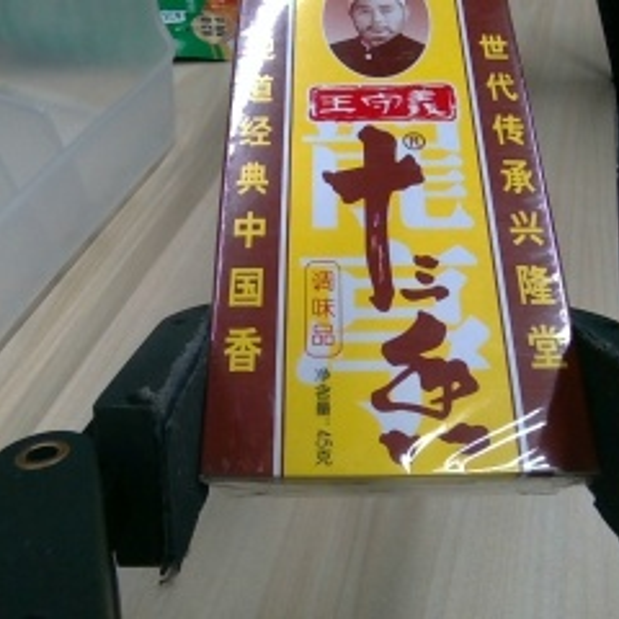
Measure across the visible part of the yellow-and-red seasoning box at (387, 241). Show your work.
Physical span ≈ 5.1 cm
Edges: (220, 241), (553, 241)
Span in pixels = 553 - 220 = 333 px
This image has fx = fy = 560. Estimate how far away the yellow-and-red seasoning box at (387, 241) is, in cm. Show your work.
Distance = focal length * physical span / span in pixels = 560 * 5.1 / 333 = 8.6 cm
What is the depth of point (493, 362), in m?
0.079
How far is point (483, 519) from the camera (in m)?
0.179
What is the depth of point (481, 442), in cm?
7.5
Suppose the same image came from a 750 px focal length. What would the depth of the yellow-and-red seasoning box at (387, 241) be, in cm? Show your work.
Distance = focal length * physical span / span in pixels = 750 * 5.1 / 333 = 11.5 cm
